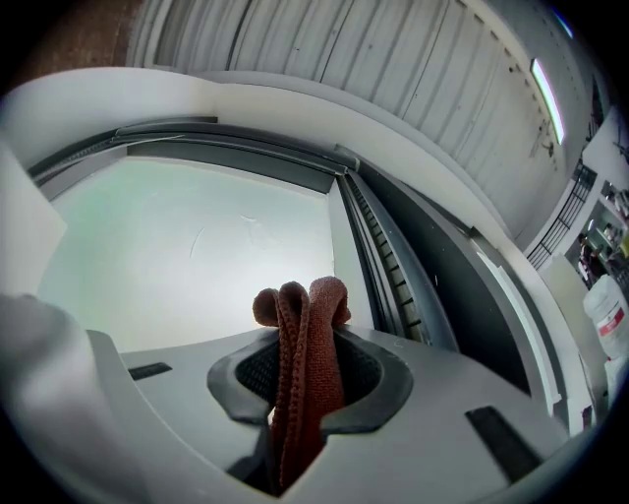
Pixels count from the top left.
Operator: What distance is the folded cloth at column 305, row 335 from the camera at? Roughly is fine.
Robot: 7 cm.
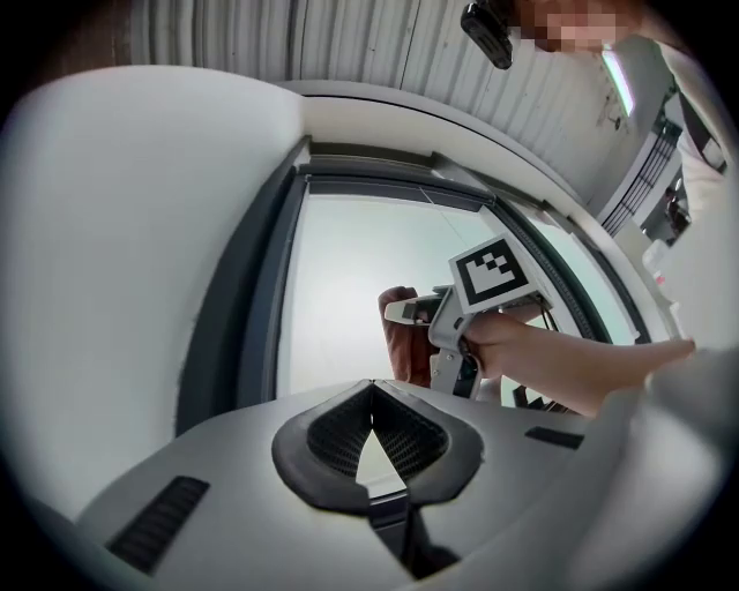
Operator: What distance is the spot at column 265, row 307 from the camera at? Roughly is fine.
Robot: 20 cm.
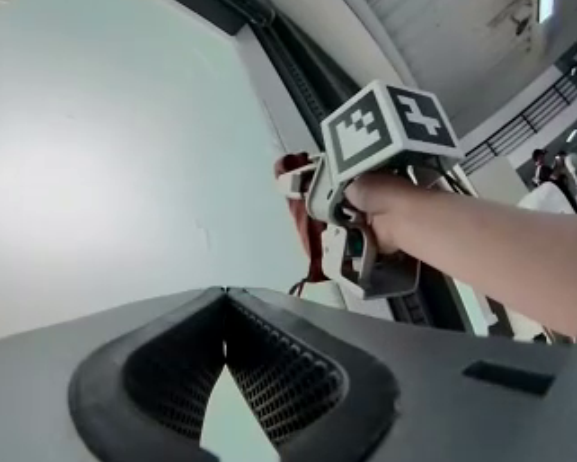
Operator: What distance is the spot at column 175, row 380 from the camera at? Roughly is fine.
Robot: 8 cm.
